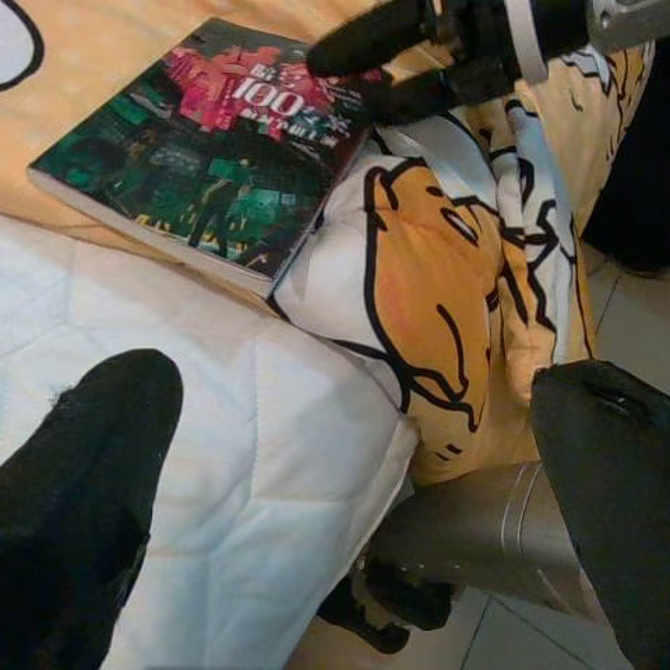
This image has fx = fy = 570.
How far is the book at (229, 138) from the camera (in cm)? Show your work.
Real size ≈ 12.6 cm
Opposite edges: (127, 87), (329, 189)
Size in the image = √((329 - 127)² + (189 - 87)²) = 226 px
Distance = focal length × real size / size in the image = 570 × 12.6 / 226 = 31.8 cm
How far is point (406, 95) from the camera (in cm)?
32.4
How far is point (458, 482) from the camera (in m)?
0.449
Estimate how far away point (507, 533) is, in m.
0.396
